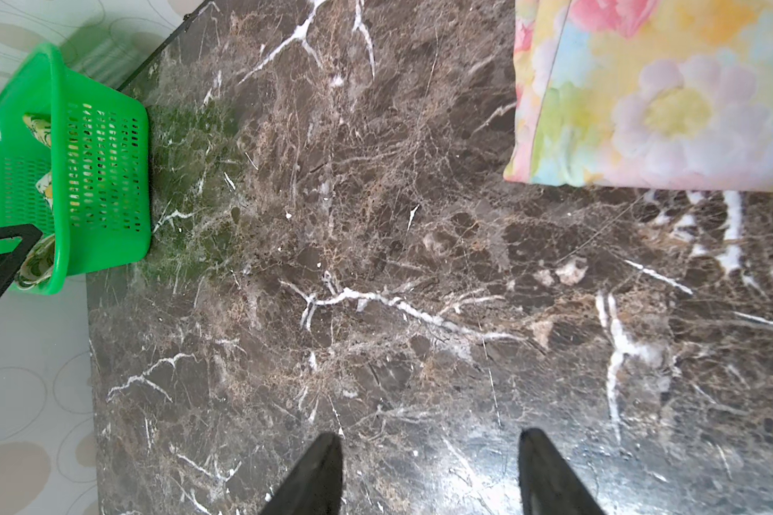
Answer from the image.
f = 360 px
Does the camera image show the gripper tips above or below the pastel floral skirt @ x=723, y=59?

Below

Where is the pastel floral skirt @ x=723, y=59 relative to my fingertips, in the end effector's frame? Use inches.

right by 4.5, up by 3.4, forward by 3.7

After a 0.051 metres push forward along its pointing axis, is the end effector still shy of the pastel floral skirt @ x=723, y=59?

Yes

